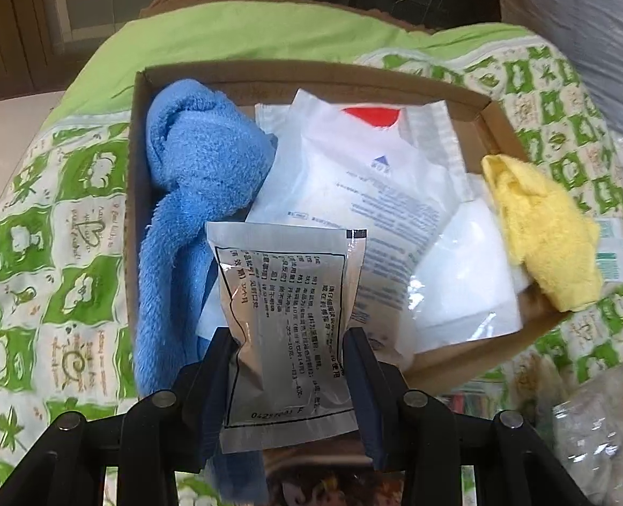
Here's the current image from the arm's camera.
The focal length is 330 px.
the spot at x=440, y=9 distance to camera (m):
0.763
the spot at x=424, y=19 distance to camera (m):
0.798
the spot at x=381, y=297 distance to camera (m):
0.158
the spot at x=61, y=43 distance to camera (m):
0.688
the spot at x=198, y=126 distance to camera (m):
0.136
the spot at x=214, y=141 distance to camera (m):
0.136
